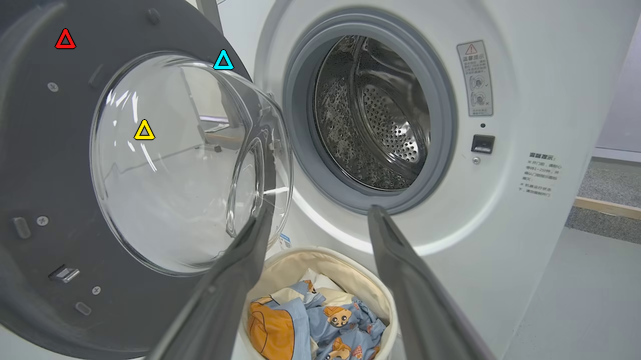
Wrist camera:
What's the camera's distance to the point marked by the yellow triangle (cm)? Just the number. 24.2
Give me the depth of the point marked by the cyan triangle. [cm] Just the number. 34.3
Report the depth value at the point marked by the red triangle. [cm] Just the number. 17.7
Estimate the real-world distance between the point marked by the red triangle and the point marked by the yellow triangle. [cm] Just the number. 8.9
